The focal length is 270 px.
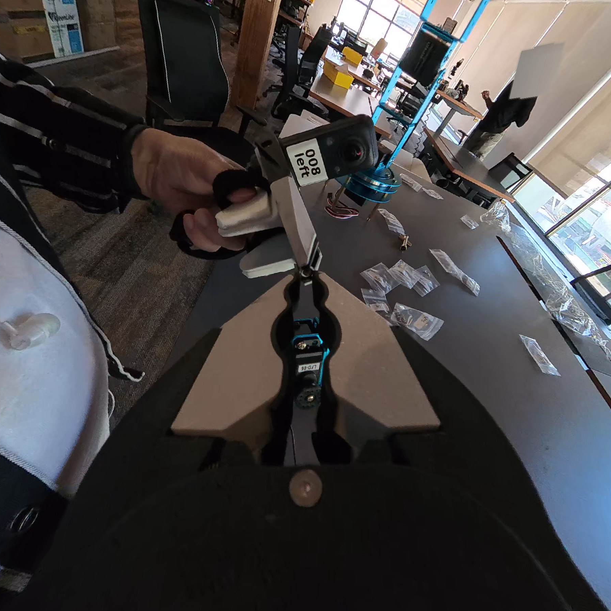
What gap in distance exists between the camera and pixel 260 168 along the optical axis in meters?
0.210

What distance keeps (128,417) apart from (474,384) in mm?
346

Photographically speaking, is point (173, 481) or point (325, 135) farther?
point (325, 135)

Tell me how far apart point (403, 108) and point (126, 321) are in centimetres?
136.0

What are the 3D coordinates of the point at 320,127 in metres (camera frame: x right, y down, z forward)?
(0.014, -0.161, 0.241)

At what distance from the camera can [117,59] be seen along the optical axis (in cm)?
286.7

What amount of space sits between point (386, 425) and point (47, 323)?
16.8cm

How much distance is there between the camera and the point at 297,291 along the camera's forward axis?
0.416 feet

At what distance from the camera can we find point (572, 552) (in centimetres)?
23.2

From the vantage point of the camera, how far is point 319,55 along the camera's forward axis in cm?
354.6

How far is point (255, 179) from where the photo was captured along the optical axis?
0.598ft

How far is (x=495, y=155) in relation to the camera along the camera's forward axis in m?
4.661

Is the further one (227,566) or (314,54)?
(314,54)

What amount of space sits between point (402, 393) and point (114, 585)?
0.064 meters

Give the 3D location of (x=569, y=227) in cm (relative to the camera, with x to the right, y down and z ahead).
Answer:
(351.3, -105.3, 352.5)

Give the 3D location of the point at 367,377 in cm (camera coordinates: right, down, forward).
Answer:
(1.8, 2.0, 7.7)

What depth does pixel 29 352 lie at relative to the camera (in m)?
0.133

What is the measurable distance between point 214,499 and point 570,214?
5.069 metres

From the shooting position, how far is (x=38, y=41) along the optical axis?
217.6 cm

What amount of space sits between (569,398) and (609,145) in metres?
4.884

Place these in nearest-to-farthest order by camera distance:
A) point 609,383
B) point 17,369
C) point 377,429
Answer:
point 377,429 < point 17,369 < point 609,383

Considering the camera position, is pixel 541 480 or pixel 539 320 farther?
pixel 539 320

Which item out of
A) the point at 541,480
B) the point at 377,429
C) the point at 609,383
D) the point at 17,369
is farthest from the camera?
the point at 609,383
